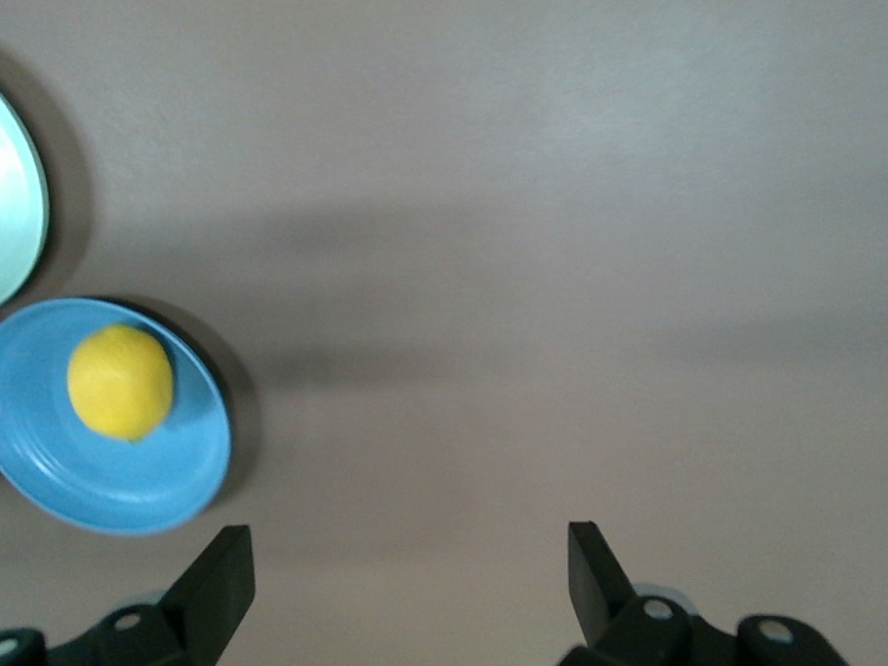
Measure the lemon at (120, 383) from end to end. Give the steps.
True size ~ 8.0 cm
Edges: (120, 325), (120, 439)
Apparent size = 439 - 325 = 114 px
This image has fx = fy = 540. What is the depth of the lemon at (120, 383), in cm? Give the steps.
Depth = focal length * true size / apparent size = 540 * 8.0 / 114 = 37.9 cm
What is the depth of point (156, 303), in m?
0.400
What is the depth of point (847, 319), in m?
0.375
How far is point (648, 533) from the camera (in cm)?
43.3
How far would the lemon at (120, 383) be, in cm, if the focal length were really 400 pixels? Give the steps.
Depth = focal length * true size / apparent size = 400 * 8.0 / 114 = 28.1 cm
